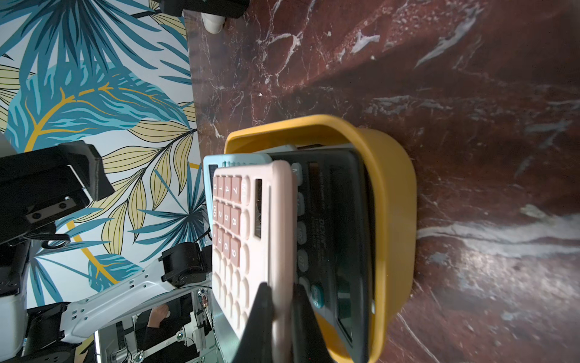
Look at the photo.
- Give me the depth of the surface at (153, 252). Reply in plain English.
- Roughly 734 millimeters from the viewpoint.
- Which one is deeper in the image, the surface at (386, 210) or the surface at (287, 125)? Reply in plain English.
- My answer is the surface at (287, 125).
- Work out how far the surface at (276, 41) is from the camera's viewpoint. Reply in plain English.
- The surface at (276, 41) sits about 264 millimeters away.
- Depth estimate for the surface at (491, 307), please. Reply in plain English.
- I'd say 123 millimeters.
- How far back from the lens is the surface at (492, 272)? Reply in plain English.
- Looks like 121 millimeters.
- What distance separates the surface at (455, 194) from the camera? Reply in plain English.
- Estimated at 130 millimeters.
